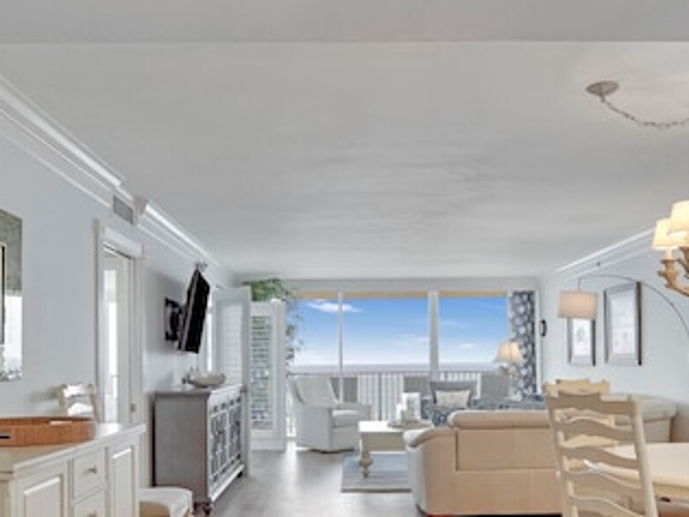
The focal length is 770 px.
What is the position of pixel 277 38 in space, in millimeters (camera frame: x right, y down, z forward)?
(-187, -613, 2219)

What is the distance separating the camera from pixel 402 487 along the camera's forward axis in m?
6.57

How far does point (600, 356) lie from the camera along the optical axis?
872cm

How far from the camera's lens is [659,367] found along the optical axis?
723 centimetres

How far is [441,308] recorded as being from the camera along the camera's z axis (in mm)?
11326

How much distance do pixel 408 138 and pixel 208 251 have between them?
441cm

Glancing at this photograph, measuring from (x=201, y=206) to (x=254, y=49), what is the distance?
120 inches

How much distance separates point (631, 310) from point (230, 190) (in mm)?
4645

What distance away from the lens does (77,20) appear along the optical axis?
2100 mm

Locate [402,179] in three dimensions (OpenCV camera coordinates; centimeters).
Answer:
(37, -50, 502)

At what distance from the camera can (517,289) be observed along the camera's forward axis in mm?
11267

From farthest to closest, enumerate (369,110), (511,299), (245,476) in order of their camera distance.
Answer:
(511,299) → (245,476) → (369,110)

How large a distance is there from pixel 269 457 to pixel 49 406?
5384mm

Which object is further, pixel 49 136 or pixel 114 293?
pixel 114 293

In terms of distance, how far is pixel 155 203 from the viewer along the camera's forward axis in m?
5.73

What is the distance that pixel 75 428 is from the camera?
107 inches

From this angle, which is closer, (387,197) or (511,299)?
(387,197)

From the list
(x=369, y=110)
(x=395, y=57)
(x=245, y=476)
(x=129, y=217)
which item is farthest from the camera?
(x=245, y=476)

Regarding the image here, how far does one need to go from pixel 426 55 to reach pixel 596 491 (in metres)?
1.74

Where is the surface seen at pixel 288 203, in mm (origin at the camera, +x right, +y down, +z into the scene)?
(-414, -395, 5769)

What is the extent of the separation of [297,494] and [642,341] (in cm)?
378

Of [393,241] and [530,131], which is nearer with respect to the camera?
[530,131]

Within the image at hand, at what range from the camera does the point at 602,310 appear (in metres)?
8.64
